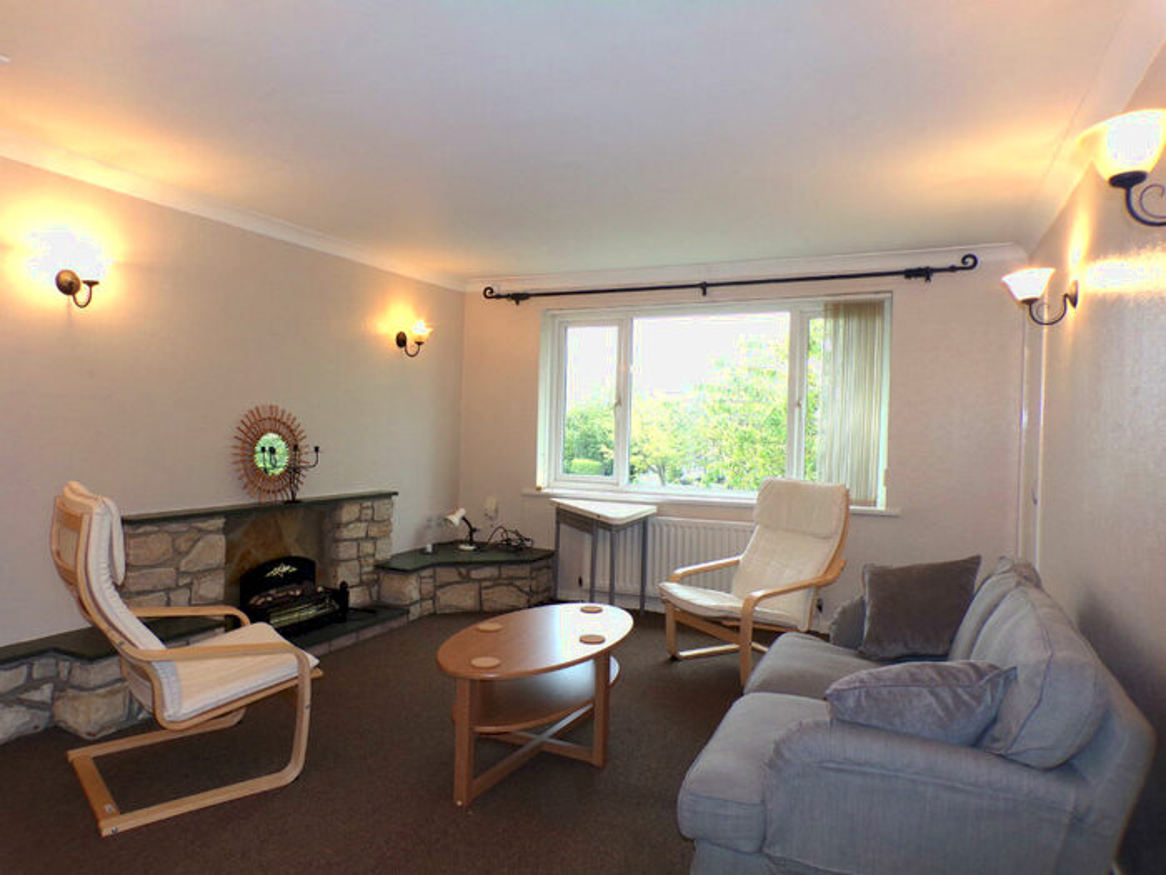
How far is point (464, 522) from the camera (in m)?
5.881
